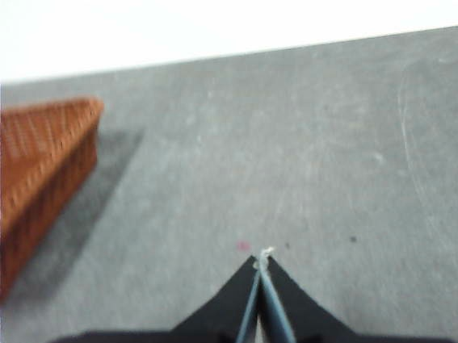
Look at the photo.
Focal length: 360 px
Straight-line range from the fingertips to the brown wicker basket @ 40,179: 24.8 cm.
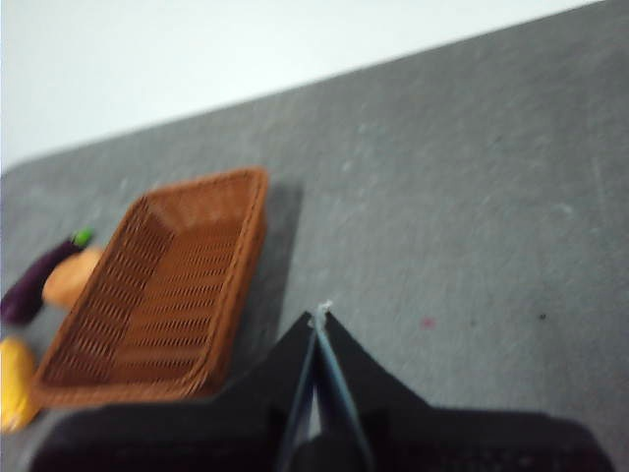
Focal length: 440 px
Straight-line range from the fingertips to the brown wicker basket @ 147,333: 39.4 cm.
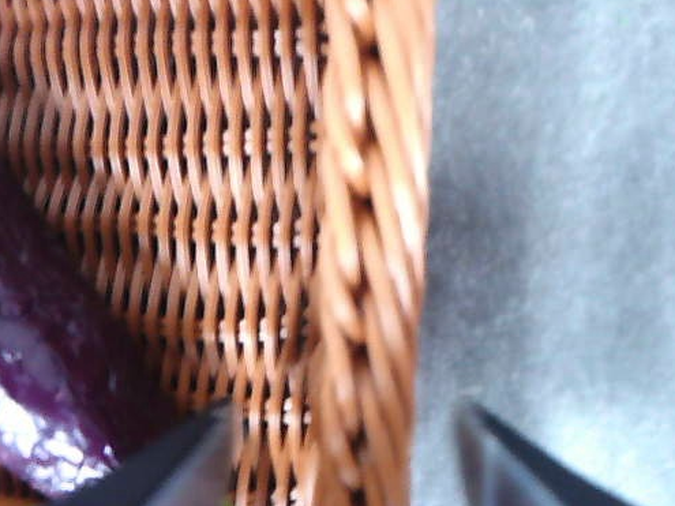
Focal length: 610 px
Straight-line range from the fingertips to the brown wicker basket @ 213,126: 7.4 cm.
